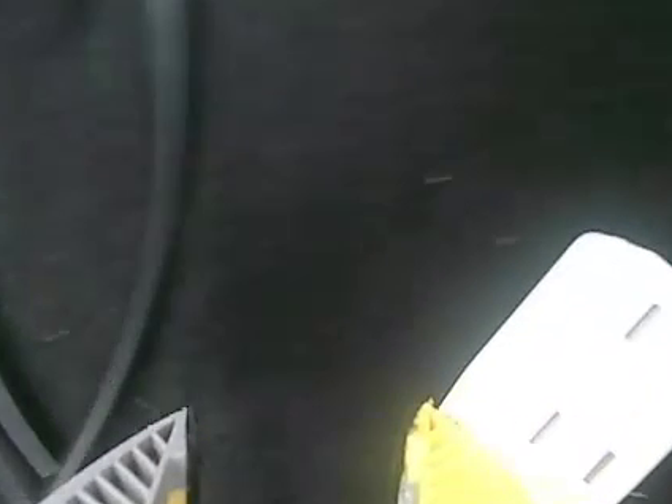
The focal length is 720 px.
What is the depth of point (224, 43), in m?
0.12
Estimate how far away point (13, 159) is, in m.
0.12
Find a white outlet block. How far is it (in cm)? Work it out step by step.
Position in the image: (588, 378)
Edges: (522, 303), (671, 450)
Span in pixels = √((671 − 522)² + (450 − 303)²) = 209 px
Actual span ≈ 3.7 cm
Distance from the camera = focal length × actual span ÷ span in pixels = 720 × 3.7 ÷ 209 = 12.7 cm
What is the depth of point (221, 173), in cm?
12.4
